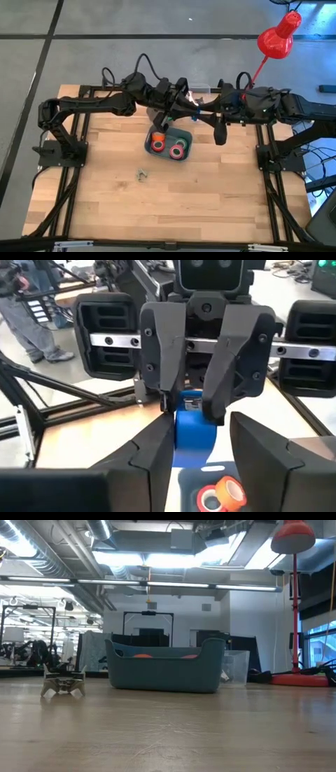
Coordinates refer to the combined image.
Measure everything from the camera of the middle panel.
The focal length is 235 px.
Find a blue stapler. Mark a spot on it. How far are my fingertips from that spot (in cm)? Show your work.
Where the fingertips would meet: pixel (205, 421), depth ~ 10.9 cm
Blue stapler: pixel (194, 435), depth ~ 10.4 cm
Ahead = object depth - fingertip depth = 10.4 - 10.9 = -0.5 cm
Right of the fingertips ~ -0.5 cm
Down from the fingertips ~ 0.6 cm
Total distance = sqrt(ahead**2 + right**2 + down**2) = sqrt((-0.5)**2 + (-0.5)**2 + 0.6**2) = 0.9 cm
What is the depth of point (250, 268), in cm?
17.2
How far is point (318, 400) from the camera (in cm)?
179.3
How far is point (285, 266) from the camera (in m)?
4.298
